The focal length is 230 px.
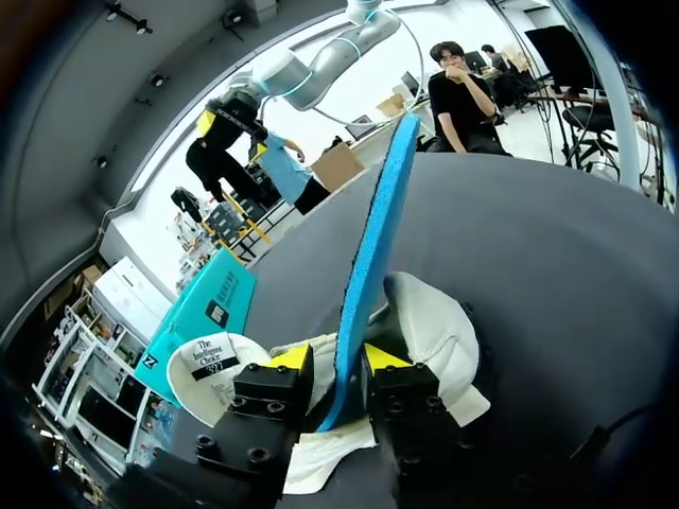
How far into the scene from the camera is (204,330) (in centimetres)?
37.0

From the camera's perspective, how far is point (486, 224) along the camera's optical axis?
9.74 inches

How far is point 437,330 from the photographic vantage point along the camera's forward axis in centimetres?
9.7

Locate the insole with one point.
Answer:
[371, 256]

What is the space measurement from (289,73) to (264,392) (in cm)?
56.2

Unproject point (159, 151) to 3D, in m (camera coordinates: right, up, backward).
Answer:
(-2.472, 1.509, -2.099)

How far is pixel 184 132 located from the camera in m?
2.185

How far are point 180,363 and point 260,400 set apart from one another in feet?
0.282

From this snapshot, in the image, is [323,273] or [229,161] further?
[229,161]

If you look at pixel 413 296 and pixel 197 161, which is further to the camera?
pixel 197 161

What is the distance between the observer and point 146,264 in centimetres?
259.7

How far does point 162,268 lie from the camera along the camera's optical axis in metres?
2.811

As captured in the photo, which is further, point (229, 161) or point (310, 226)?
point (229, 161)

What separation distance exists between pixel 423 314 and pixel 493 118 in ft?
4.691

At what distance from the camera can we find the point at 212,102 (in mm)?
245

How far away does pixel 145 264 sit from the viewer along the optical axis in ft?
8.181

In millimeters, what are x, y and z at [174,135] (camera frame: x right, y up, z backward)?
(-2205, 1684, -2078)

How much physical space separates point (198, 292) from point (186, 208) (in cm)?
234.7
